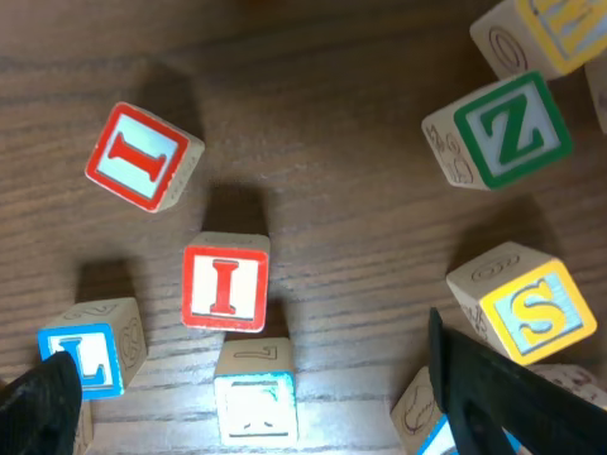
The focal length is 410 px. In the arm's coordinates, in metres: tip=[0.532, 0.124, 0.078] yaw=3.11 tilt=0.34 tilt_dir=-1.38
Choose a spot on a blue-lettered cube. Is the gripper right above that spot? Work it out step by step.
Blue-lettered cube: at (254, 383)
Spot straight below the gripper: (255, 310)
Offset right in the image ≈ 0.000 m
Offset up in the image ≈ -0.028 m
Image right, in the arm's axes = (cos(yaw), sin(yaw)) = (cos(3.11), sin(3.11)) = (-1.000, 0.032)
Image up, in the arm's axes = (-sin(yaw), cos(yaw)) = (-0.032, -1.000)
Move = offset right × image right + offset up × image up = 0.000 × (-1.000, 0.032) + (-0.028) × (-0.032, -1.000) = (0.001, 0.028) m
Goal = tip + move = (0.532, 0.124) + (0.001, 0.028) = (0.533, 0.152) m
Length of the move = √(0.001² + 0.028²) = 0.028 m
Lined up (within 0.02 m)? 0.028 ≥ 0.02, so no
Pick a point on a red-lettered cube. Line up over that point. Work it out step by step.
Red-lettered cube: at (226, 258)
Spot straight below the gripper: (255, 310)
Offset right in the image ≈ -0.010 m
Offset up in the image ≈ 0.019 m
Image right, in the arm's axes = (cos(yaw), sin(yaw)) = (cos(3.11), sin(3.11)) = (-1.000, 0.032)
Image up, in the arm's axes = (-sin(yaw), cos(yaw)) = (-0.032, -1.000)
Move = offset right × image right + offset up × image up = -0.010 × (-1.000, 0.032) + 0.019 × (-0.032, -1.000) = (0.009, -0.019) m
Goal = tip + move = (0.532, 0.124) + (0.009, -0.019) = (0.541, 0.105) m
Length of the move = √(0.009² + (-0.019)²) = 0.021 m
Lined up to begin with (within 0.02 m)? 0.021 ≥ 0.02, so no
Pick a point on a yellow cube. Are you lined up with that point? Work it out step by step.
Yellow cube: at (514, 288)
Spot straight below the gripper: (255, 310)
Offset right in the image ≈ 0.088 m
Offset up in the image ≈ 0.010 m
Image right, in the arm's axes = (cos(yaw), sin(yaw)) = (cos(3.11), sin(3.11)) = (-1.000, 0.032)
Image up, in the arm's axes = (-sin(yaw), cos(yaw)) = (-0.032, -1.000)
Move = offset right × image right + offset up × image up = 0.088 × (-1.000, 0.032) + 0.010 × (-0.032, -1.000) = (-0.088, -0.007) m
Goal = tip + move = (0.532, 0.124) + (-0.088, -0.007) = (0.444, 0.117) m
Length of the move = √((-0.088)² + (-0.007)²) = 0.088 m
Lined up (within 0.02 m)? 0.088 ≥ 0.02, so no
